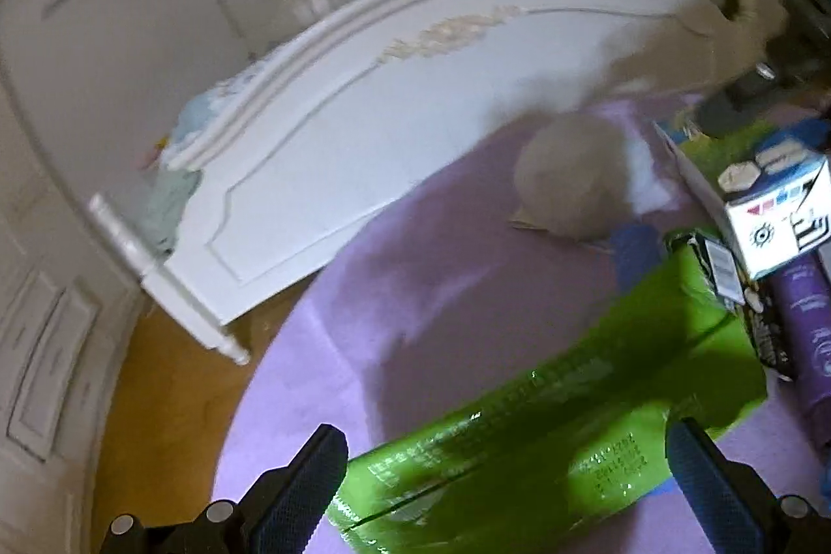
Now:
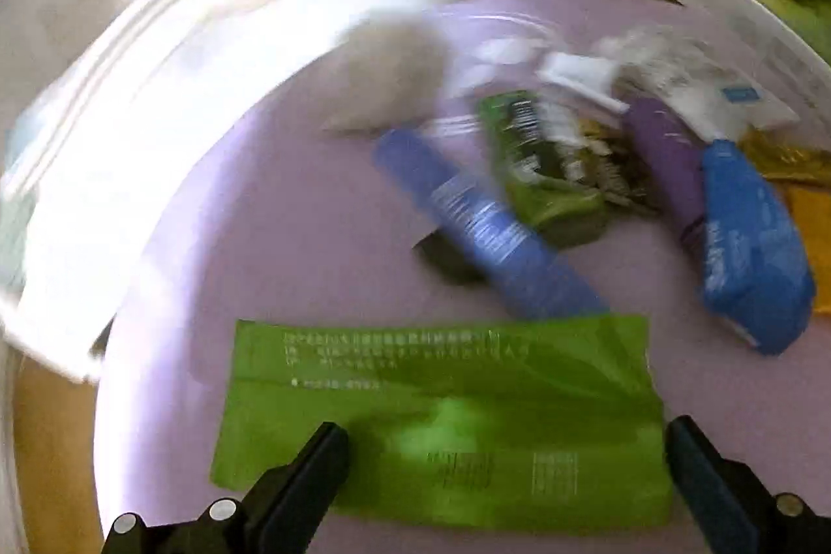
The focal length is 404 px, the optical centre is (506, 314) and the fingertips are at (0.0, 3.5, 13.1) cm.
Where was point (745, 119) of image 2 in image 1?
out of view
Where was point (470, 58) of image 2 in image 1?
[658, 173]
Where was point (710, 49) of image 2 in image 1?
out of view
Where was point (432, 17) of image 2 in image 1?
[621, 117]
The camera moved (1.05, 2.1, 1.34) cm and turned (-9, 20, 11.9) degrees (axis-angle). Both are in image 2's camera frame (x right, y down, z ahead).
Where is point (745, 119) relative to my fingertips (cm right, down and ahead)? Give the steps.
Same point in image 1: out of view, so can't triangulate
Depth by eye ≈ 14.8 cm
Right of the camera ≈ 11.2 cm
Down from the camera ≈ -9.1 cm
From the fingertips = (right, down, depth) - fingertips = (11.2, -9.1, 14.8) - (0.0, 3.5, 13.1) = (11.2, -12.6, 1.7) cm
Between the fingers? no
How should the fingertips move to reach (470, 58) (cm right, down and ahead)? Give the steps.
Same point in image 1: (658, 173)
Lens distortion: too large to triangulate
Depth by eye ≈ 17.7 cm
Right of the camera ≈ -1.9 cm
Down from the camera ≈ -13.2 cm
From the fingertips = (right, down, depth) - fingertips = (-1.9, -13.2, 17.7) - (0.0, 3.5, 13.1) = (-1.9, -16.7, 4.6) cm
Between the fingers? no
